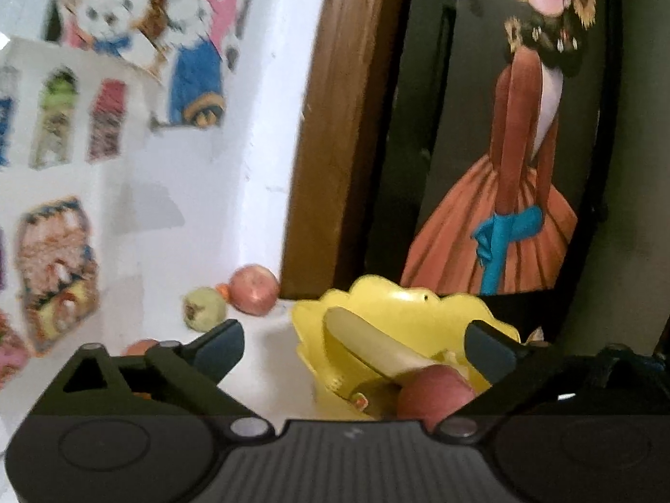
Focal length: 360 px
### need width of the reddish apple @ (255,291)
In centimeters, please.
The reddish apple @ (255,291): about 6.8 cm.

### Distance of the reddish apple @ (255,291) from the lens (centimeters)?
The depth is 43.8 cm.

### How far from the yellow scalloped bowl @ (400,312) is the green fruit @ (204,310) (centimeters)?
About 21.8 cm.

### distance from camera to the pale banana (centimeters)?
28.2 cm, roughly.

### Find the depth of the red apple @ (436,394). In centimeters, please.
Roughly 21.9 cm.

